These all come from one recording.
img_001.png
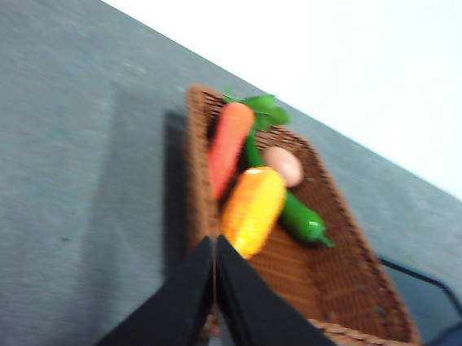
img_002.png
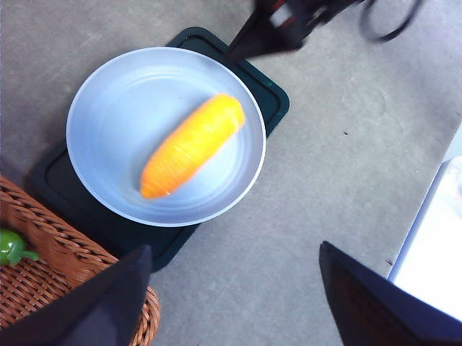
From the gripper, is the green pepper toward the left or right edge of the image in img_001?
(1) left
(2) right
(2)
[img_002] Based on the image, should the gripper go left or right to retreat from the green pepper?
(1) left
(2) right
(2)
